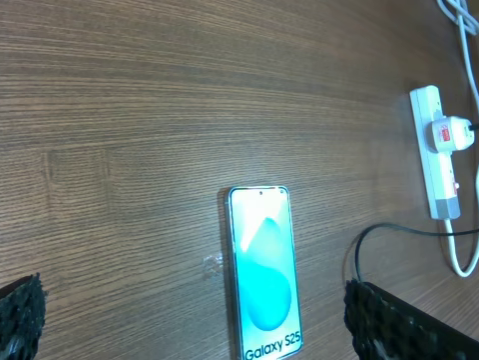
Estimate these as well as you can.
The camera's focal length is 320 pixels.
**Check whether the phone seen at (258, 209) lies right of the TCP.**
yes

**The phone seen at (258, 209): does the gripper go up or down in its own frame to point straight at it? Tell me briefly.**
Go down.

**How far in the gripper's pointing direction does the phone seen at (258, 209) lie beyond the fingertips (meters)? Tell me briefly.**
The phone seen at (258, 209) is 0.167 metres ahead.

